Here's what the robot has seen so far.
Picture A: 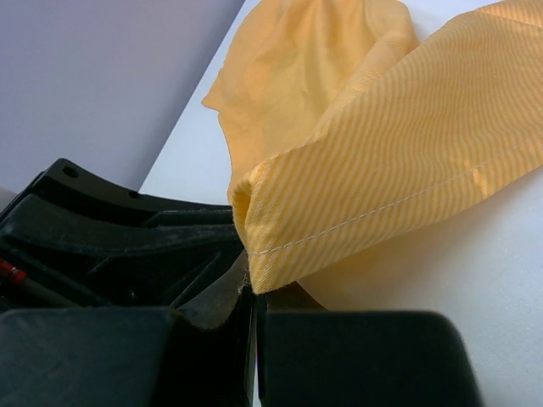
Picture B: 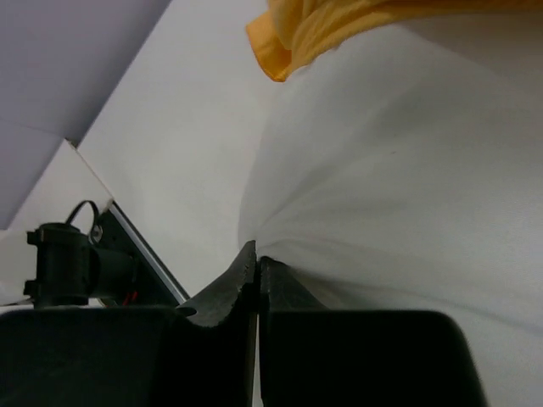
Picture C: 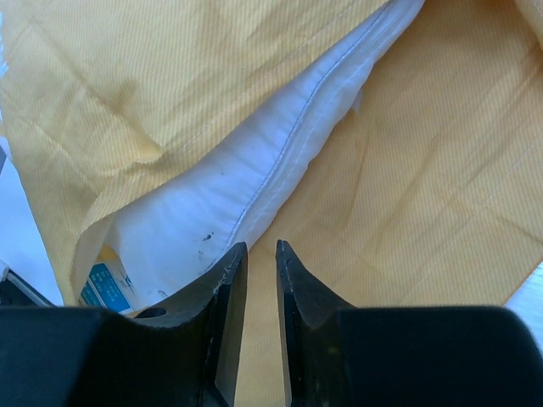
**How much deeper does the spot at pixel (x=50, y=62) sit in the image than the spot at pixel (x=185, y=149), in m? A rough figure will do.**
The spot at pixel (x=50, y=62) is farther from the camera than the spot at pixel (x=185, y=149) by 0.04 meters.

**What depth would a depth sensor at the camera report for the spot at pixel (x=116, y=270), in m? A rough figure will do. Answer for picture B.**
The camera is separated from the spot at pixel (x=116, y=270) by 0.40 meters.

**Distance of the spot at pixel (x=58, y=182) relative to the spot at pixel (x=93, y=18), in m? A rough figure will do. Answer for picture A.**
The direct distance between the spot at pixel (x=93, y=18) and the spot at pixel (x=58, y=182) works out to 0.48 meters.

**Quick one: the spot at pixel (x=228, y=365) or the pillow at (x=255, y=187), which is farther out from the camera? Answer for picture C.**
Checking the pillow at (x=255, y=187) against the spot at pixel (x=228, y=365), the farther from the camera turns out to be the pillow at (x=255, y=187).

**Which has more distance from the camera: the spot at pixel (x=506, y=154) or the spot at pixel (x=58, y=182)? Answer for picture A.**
Of the spot at pixel (x=58, y=182) and the spot at pixel (x=506, y=154), the camera is farther from the spot at pixel (x=506, y=154).

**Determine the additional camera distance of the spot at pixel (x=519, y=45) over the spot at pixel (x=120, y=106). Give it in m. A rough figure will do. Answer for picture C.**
How much farther the spot at pixel (x=519, y=45) is than the spot at pixel (x=120, y=106) from the camera: 0.03 meters.

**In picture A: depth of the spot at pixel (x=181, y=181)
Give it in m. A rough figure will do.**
The scene depth at the spot at pixel (x=181, y=181) is 0.57 meters.

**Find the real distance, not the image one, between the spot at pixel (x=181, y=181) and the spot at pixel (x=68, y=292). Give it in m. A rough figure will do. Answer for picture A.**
The segment joining the spot at pixel (x=181, y=181) and the spot at pixel (x=68, y=292) has a length of 0.44 meters.

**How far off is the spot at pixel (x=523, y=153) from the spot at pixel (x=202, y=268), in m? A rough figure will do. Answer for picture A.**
The vector from the spot at pixel (x=202, y=268) to the spot at pixel (x=523, y=153) has a length of 0.19 meters.

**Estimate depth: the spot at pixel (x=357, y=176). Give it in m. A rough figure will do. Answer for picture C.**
The picture puts the spot at pixel (x=357, y=176) at a depth of 0.27 meters.

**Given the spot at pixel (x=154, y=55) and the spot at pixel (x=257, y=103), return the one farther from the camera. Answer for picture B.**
For the spot at pixel (x=154, y=55) versus the spot at pixel (x=257, y=103), the deeper object is the spot at pixel (x=154, y=55).

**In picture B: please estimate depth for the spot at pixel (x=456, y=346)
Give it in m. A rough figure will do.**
The depth of the spot at pixel (x=456, y=346) is 0.03 meters.

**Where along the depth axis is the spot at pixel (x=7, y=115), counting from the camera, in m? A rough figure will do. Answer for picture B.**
The distance between the lens and the spot at pixel (x=7, y=115) is 0.50 meters.

